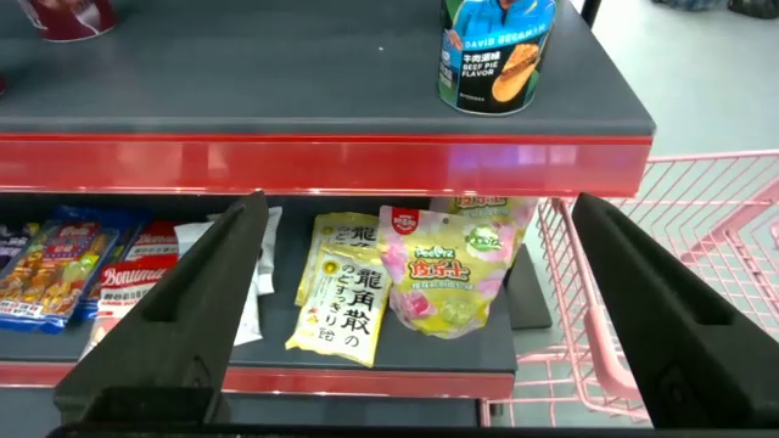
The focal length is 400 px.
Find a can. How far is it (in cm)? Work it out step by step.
Location: (496, 29)
Edge pixels: (441, 52), (541, 58)
Apparent span = sqrt((541 - 441)**2 + (58 - 52)**2) = 100 px
True span ~ 5.8 cm
Depth = focal length * true span / apparent span = 400 * 5.8 / 100 = 23.2 cm
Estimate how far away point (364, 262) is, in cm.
65.8
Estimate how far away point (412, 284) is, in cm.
54.3
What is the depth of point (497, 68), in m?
0.230
